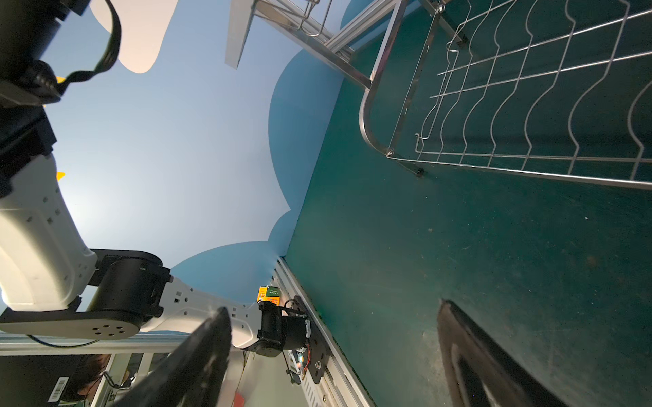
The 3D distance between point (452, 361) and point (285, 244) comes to 30.5 inches.
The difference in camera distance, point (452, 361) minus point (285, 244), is -29.1 inches.
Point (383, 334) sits 14.5 inches from the camera.
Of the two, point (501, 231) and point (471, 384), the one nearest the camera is point (471, 384).
